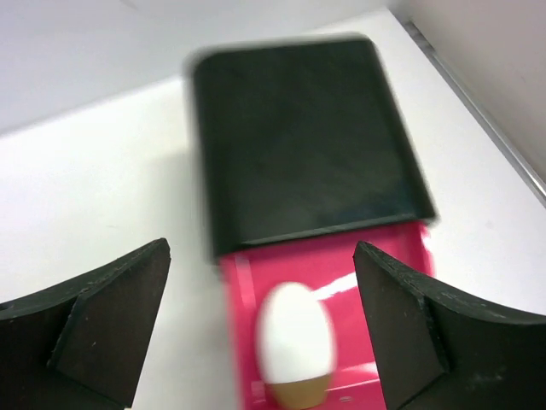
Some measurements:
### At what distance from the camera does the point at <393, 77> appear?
around 53.3 cm

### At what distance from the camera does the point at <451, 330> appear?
around 6.7 cm

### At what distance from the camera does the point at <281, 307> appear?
around 27.3 cm

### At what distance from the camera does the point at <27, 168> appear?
around 44.1 cm

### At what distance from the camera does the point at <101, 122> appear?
around 47.2 cm

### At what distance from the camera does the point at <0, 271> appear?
around 39.5 cm

